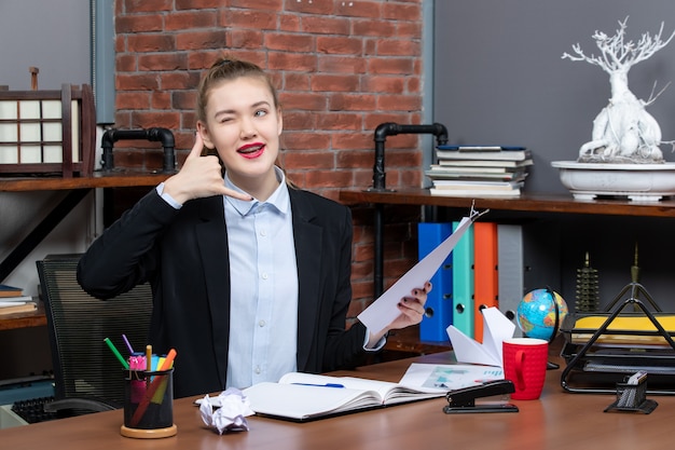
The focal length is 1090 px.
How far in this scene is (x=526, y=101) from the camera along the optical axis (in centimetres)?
370

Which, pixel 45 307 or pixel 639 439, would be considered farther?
pixel 45 307

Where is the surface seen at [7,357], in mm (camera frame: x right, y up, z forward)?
(-1081, -434, 3549)

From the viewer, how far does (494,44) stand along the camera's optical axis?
3781mm

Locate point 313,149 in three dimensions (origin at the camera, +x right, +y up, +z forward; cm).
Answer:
(-8, 25, 362)

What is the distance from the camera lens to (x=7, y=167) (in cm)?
312

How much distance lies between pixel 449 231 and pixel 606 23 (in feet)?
2.74

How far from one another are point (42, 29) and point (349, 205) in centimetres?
118

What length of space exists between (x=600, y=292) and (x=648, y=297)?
47.2 inches

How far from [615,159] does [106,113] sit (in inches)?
66.6

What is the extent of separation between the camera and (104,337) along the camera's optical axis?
283 centimetres

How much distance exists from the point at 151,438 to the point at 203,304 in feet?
2.27

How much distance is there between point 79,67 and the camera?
3639mm

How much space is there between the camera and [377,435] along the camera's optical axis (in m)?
1.81

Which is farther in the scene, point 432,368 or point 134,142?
point 134,142

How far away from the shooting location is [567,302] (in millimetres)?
3635

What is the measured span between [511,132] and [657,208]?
0.90 meters

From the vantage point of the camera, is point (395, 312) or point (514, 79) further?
point (514, 79)

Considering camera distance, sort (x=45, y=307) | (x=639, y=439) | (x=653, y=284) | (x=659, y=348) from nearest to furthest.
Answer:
(x=639, y=439) → (x=659, y=348) → (x=45, y=307) → (x=653, y=284)

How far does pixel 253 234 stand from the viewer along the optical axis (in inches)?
97.9

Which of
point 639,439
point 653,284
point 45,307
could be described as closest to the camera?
point 639,439

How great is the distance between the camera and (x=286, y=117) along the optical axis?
11.6ft

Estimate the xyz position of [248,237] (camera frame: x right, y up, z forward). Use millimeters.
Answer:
(-203, -30, 2482)
